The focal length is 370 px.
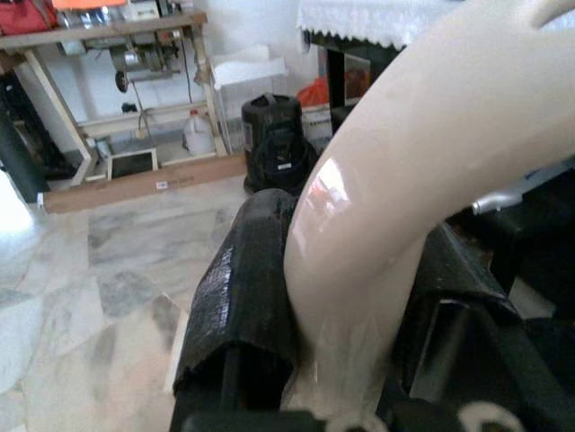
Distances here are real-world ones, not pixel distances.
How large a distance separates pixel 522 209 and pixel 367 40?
0.607 m

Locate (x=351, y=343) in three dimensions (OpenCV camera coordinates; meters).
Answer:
(0.011, 0.023, 0.063)

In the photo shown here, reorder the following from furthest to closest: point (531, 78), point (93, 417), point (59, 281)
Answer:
point (59, 281) → point (93, 417) → point (531, 78)

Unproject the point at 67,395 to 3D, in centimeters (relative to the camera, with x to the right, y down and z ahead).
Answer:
(-56.0, 46.6, 90.9)

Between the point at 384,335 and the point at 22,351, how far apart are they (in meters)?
1.303

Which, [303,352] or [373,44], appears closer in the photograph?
[303,352]

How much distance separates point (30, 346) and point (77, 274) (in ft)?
0.982

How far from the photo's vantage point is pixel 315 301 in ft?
0.192

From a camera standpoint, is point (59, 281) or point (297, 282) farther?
point (59, 281)

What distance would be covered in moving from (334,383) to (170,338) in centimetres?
106.4

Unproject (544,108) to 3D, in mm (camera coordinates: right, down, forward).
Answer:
(37, -15, 53)

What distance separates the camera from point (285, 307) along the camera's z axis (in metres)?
0.060

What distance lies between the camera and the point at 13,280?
51.25 inches

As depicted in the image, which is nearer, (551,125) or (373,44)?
(551,125)

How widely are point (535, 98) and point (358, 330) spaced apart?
0.045 m

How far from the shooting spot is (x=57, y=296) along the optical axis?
1208mm

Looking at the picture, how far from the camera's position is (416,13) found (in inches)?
29.91

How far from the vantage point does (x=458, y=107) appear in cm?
5.7

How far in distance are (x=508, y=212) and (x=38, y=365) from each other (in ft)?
3.934

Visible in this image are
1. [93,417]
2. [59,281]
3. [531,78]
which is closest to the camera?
[531,78]

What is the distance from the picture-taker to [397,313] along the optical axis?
0.062 m

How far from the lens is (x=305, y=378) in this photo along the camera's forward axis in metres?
0.068

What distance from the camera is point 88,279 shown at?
126.4 centimetres
